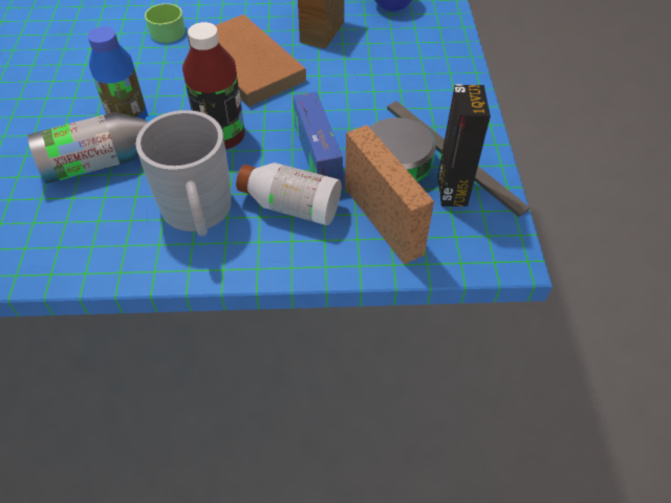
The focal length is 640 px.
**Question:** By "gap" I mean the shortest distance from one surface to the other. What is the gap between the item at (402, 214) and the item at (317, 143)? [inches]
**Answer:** 0.2

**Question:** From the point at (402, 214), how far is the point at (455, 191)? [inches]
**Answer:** 4.0

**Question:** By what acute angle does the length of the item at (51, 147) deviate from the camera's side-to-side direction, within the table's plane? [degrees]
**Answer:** 23

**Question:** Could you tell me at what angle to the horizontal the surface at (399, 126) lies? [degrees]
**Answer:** 0

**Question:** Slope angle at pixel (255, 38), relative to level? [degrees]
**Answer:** 0

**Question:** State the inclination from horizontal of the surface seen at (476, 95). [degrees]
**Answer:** 0

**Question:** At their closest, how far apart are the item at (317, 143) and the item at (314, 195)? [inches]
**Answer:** 0.3

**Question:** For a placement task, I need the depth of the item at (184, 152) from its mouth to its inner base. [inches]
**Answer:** 3.6

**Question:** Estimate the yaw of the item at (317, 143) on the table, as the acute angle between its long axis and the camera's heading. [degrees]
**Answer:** 16

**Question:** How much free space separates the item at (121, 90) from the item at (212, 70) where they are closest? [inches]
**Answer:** 2.7

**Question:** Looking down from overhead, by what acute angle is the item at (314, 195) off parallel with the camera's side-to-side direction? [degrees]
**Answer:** 20

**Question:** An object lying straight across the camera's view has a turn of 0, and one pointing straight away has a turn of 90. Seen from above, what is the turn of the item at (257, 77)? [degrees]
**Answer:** 54

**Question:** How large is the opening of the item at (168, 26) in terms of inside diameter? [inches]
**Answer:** 1.9

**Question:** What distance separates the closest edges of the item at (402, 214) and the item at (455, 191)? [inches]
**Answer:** 2.2

